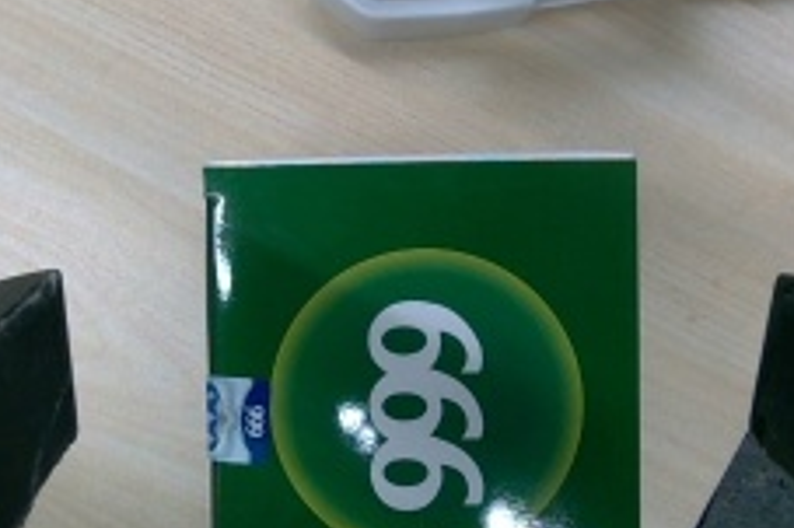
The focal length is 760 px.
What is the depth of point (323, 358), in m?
0.131
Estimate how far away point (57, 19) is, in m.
0.211
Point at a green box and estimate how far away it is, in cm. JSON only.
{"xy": [424, 277], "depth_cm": 13.0}
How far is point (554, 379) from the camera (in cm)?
13.0
